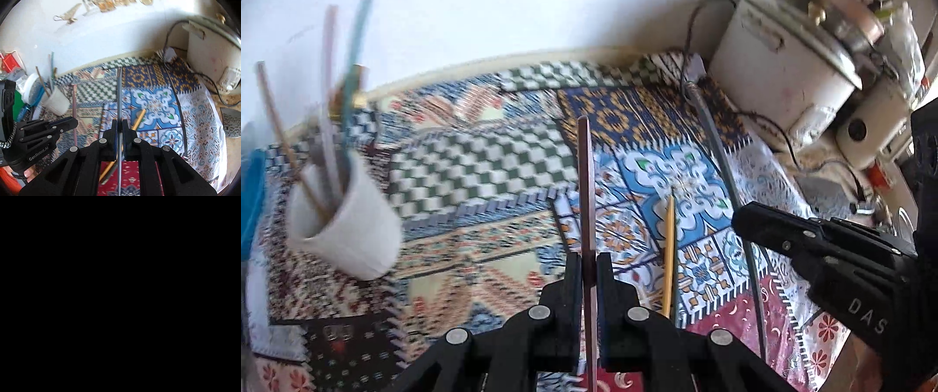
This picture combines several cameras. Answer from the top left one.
Measured from the camera, the farther of the pinkish stick @ <74, 98> and the surface at <93, 30> is the surface at <93, 30>.
Out of the cup @ <55, 101> and the yellow stick @ <139, 119>, the one further from the camera is the cup.
The cloth @ <150, 98> and the cup @ <55, 101> are 30.4 centimeters apart.
The range from the camera to the surface at <82, 126> is 26.2 centimeters.
Looking through the camera, the cloth @ <150, 98> is about 24.9 centimeters away.
